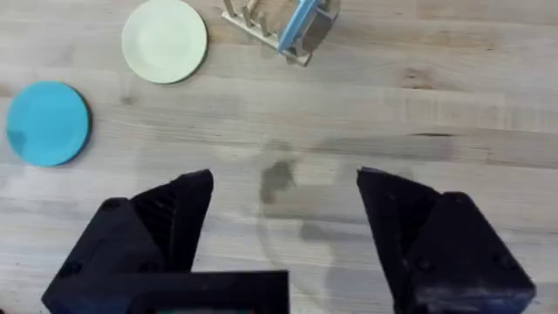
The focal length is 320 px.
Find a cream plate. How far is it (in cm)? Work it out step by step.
Position in the image: (166, 31)
Opposite edges: (122, 41), (207, 41)
Span in the image = 207 - 122 = 85 px
Physical span ≈ 11.7 cm
Distance from the camera = focal length * physical span / span in the image = 320 * 11.7 / 85 = 44.0 cm
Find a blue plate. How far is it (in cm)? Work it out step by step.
Position in the image: (47, 123)
Opposite edges: (47, 82), (47, 166)
Span in the image = 166 - 82 = 84 px
Physical span ≈ 11.4 cm
Distance from the camera = focal length * physical span / span in the image = 320 * 11.4 / 84 = 43.4 cm
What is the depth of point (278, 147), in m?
0.42
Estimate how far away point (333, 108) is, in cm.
41.6
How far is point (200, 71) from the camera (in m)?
0.43
